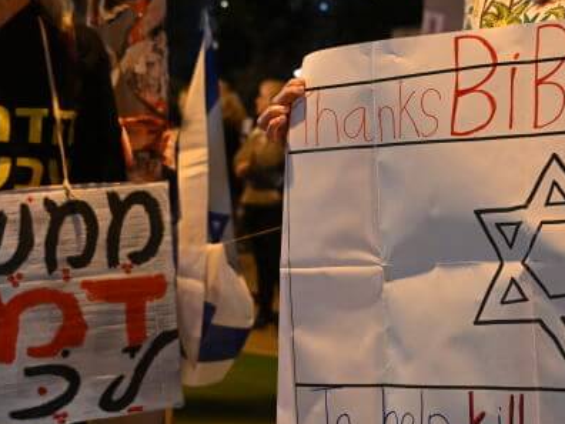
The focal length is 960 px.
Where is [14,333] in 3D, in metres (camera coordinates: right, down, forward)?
(-0.65, 0.29, 2.49)

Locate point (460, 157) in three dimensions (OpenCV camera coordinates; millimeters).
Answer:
(311, -95, 1657)

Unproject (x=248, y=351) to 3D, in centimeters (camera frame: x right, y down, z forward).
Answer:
(-22, 99, 698)

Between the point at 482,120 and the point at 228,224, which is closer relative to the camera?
the point at 482,120

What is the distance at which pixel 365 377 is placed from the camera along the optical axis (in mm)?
1758

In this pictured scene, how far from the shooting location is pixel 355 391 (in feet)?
5.81

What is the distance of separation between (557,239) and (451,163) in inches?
9.2

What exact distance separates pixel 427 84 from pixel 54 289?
4.01ft

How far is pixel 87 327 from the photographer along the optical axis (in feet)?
8.27

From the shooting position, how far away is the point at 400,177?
5.66 feet

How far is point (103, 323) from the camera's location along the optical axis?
2530 mm

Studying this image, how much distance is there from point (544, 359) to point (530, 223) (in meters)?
0.23

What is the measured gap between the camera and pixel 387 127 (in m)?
1.75

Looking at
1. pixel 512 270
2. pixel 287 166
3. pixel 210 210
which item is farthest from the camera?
pixel 210 210

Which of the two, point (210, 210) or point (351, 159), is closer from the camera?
point (351, 159)

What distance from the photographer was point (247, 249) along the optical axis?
390 inches

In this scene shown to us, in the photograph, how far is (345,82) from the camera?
70.7 inches

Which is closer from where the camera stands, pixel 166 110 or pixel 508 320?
pixel 508 320

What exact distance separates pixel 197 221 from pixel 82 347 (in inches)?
20.6

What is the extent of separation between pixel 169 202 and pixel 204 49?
2.19 feet

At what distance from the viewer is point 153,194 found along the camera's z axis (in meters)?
2.55

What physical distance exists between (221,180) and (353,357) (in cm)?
129

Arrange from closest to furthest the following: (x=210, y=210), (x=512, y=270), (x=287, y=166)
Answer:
(x=512, y=270), (x=287, y=166), (x=210, y=210)
